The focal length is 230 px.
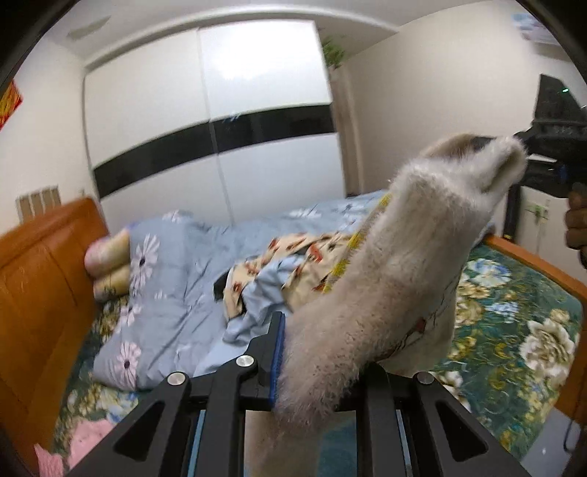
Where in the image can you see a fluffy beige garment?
(396, 279)

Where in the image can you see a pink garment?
(81, 440)

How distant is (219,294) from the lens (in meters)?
0.746

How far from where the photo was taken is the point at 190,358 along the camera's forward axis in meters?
0.507

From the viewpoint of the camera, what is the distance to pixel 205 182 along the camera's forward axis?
1.535 m

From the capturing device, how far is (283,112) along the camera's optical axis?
1.504 m

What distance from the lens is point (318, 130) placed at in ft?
5.447

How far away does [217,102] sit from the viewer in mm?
1308

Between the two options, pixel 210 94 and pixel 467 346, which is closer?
pixel 467 346

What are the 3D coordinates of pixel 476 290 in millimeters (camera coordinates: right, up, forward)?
(597, -109, 567)

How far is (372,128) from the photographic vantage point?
8.730 ft

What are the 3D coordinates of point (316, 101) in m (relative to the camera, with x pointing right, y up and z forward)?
(0.160, 1.297, 1.538)

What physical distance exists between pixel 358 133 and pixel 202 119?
8.248 ft

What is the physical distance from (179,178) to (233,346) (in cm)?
141.8

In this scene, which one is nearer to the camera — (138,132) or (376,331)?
(376,331)

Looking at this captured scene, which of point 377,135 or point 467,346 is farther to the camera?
point 377,135

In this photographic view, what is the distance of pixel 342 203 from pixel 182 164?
1.189 m

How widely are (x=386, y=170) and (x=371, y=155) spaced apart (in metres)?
0.387

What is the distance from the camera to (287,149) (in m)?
1.644
